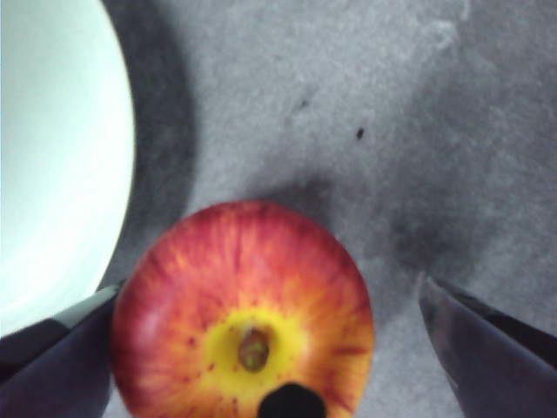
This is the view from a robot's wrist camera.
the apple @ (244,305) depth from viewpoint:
9 cm
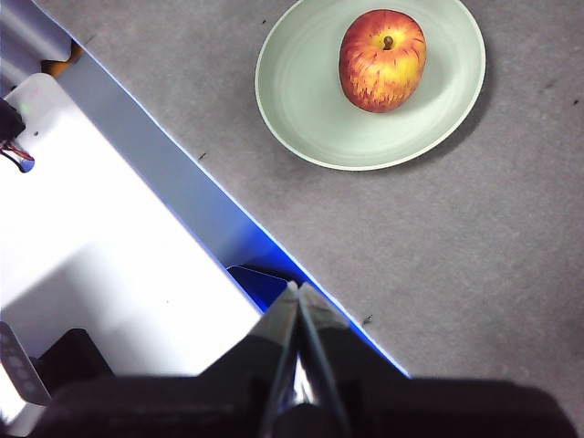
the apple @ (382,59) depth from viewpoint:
31 cm
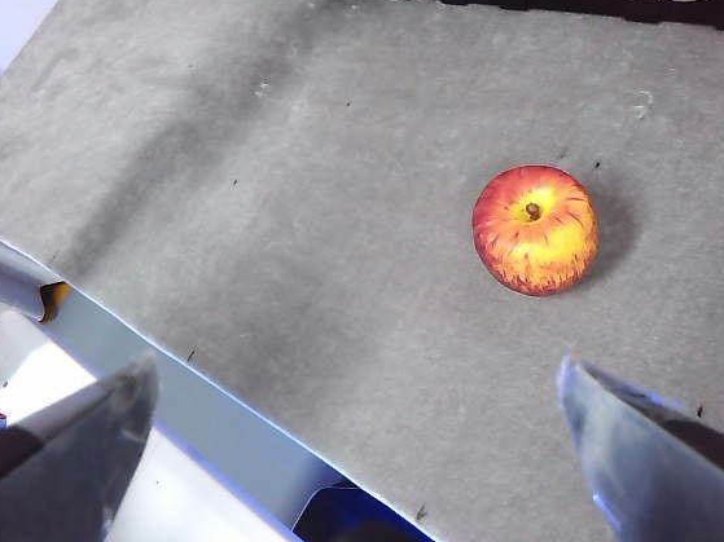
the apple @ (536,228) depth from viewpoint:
32 cm
